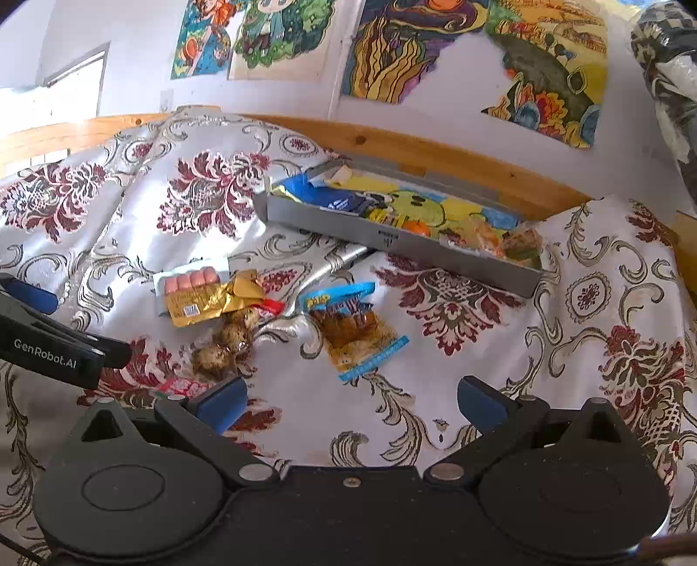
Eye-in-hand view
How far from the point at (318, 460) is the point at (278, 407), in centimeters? about 5.8 cm
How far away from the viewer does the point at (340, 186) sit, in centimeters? about 54.2 cm
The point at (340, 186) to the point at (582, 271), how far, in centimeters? about 40.7 cm
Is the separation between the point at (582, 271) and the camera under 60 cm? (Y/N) Y
